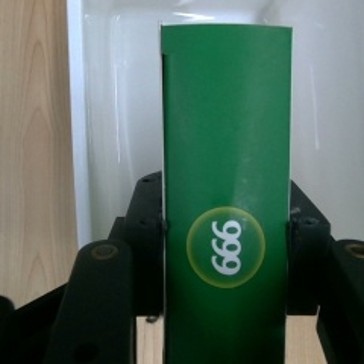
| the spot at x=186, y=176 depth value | 0.075 m. |
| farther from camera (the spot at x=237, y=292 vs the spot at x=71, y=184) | The spot at x=71, y=184. |
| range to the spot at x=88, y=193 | 0.168 m. |
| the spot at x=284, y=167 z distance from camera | 0.075 m. |
